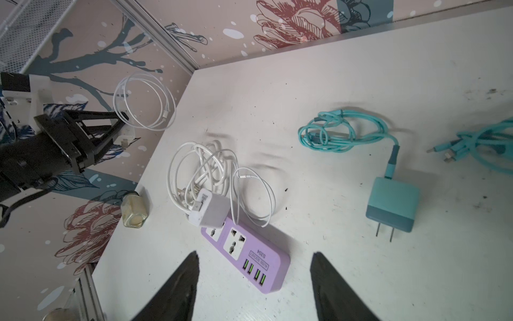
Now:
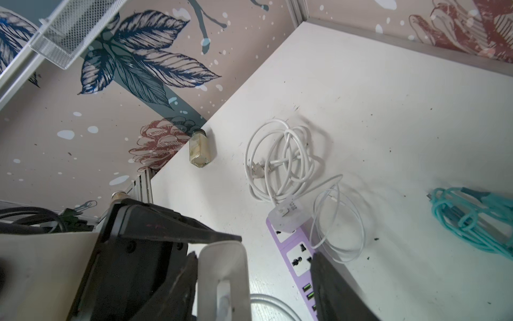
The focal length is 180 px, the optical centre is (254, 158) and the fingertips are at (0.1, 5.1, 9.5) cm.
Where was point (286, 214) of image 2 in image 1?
[200, 207]
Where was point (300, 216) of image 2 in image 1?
[215, 203]
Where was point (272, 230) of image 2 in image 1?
[208, 236]
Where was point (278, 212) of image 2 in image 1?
[195, 211]
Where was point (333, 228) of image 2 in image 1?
[257, 203]
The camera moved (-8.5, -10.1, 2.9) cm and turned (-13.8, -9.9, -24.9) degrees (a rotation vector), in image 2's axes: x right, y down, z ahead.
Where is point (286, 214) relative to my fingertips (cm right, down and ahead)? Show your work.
Match in image 1: (200, 207)
Lens distortion: small
With the camera's turn undone = (200, 207) rotated by (13.8, 9.9, 24.9) degrees = (227, 144)
Shift in y = 144 - 214 = -70 px
Pixels from centre = 144 - 158 = -14 px
Depth = (focal length * move down - pixels from centre * move ahead) / shift = (180 * (-10.1) - (-14) * 2.9) / (-70) = (-1818 - (-40.6)) / (-70) = -1777.4 / (-70) = 25.4 cm
Right of the camera ≈ 4.4 cm
Down from the camera ≈ 7.3 cm
From the fingertips = (right, down, depth) - fingertips = (4.4, 7.3, 25.4) - (0.1, 5.1, 9.5) = (4.3, 2.2, 15.9) cm
Between the fingers? no
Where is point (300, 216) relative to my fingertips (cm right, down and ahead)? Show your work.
Match in image 1: (215, 203)
Lens distortion: small
With the camera's turn undone = (215, 203) rotated by (13.8, 9.9, 24.9) degrees = (241, 146)
Shift in y = 146 - 216 = -70 px
Pixels from centre = 146 - 158 = -12 px
Depth = (focal length * move down - pixels from centre * move ahead) / shift = (180 * (-10.1) - (-12) * 2.9) / (-70) = (-1818 - (-34.8)) / (-70) = -1783.2 / (-70) = 25.5 cm
Right of the camera ≈ 6.5 cm
Down from the camera ≈ 7.7 cm
From the fingertips = (right, down, depth) - fingertips = (6.5, 7.7, 25.5) - (0.1, 5.1, 9.5) = (6.4, 2.6, 16.0) cm
Between the fingers? no
